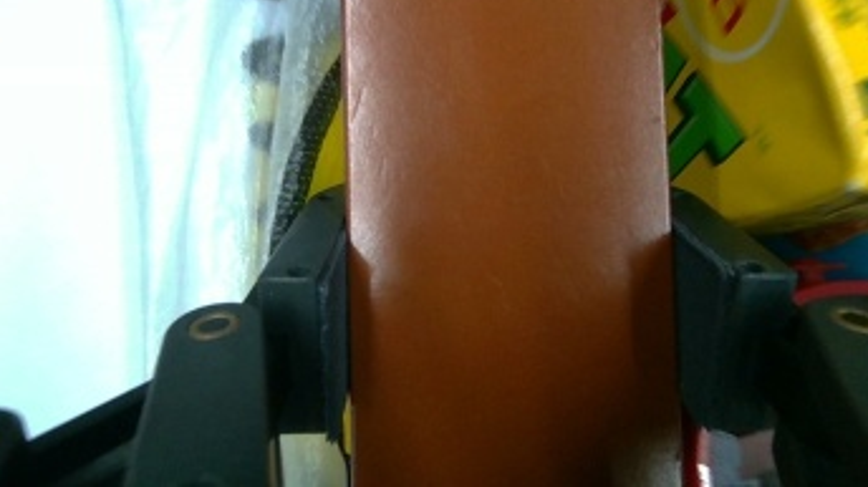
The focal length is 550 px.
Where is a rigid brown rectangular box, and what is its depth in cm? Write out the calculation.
Pixel: (498, 157)
Opposite edges: (350, 187), (667, 178)
Span in pixels = √((667 - 350)² + (187 - 178)²) = 317 px
Actual span ≈ 4.7 cm
Depth = focal length · actual span / span in pixels = 550 · 4.7 / 317 = 8.2 cm
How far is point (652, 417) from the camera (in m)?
0.080
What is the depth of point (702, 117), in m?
0.078
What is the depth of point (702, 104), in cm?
7.8
